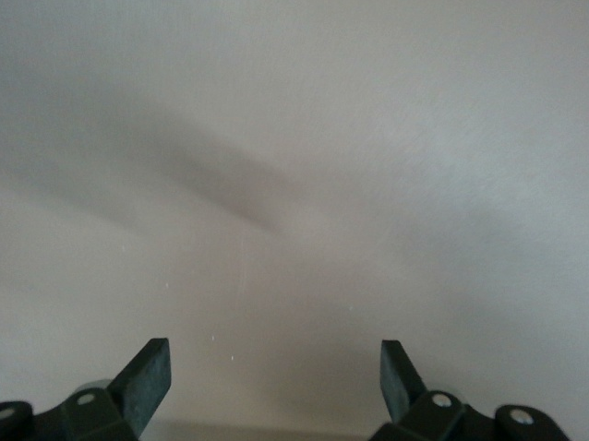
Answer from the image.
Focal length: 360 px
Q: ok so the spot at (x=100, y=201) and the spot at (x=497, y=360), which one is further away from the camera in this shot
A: The spot at (x=497, y=360).
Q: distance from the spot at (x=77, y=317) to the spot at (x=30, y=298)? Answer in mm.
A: 37 mm.
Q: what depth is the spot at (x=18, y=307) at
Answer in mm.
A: 280 mm.
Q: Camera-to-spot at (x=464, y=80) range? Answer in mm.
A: 227 mm.
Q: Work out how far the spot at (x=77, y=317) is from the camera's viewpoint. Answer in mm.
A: 284 mm.
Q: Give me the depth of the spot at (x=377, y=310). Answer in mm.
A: 287 mm.
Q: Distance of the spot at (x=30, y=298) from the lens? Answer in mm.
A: 277 mm.
